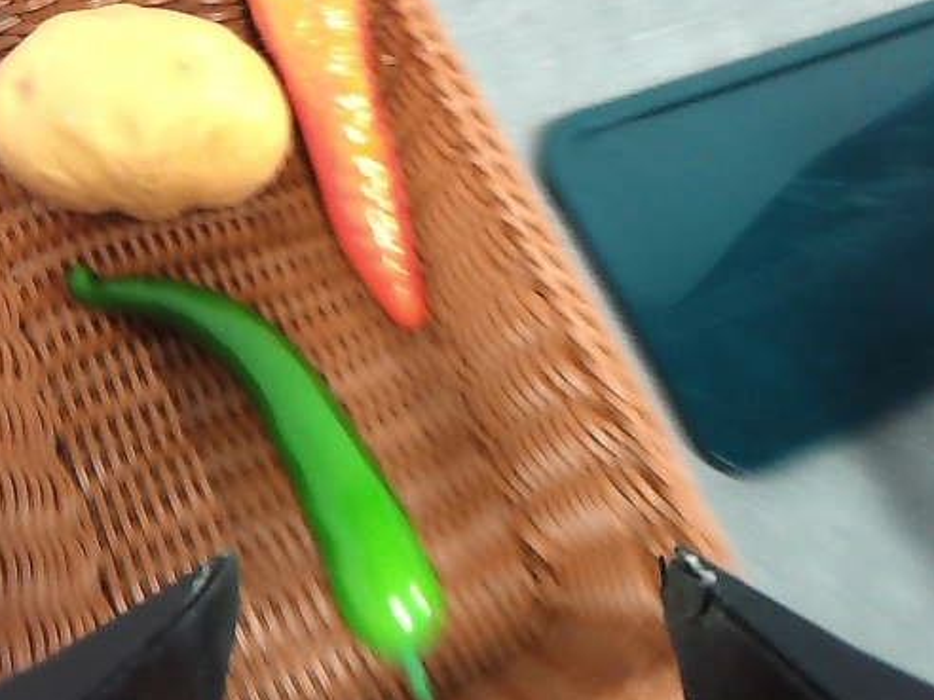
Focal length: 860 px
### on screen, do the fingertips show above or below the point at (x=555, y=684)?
above

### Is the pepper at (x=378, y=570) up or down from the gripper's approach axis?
down

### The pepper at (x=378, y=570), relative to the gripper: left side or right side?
left

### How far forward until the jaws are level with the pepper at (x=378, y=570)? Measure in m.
about 0.098 m

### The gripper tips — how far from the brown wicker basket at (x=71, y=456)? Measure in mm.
about 184 mm

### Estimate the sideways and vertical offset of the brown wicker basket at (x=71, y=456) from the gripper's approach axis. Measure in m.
0.120 m to the left and 0.038 m down

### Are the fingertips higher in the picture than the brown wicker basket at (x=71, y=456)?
no

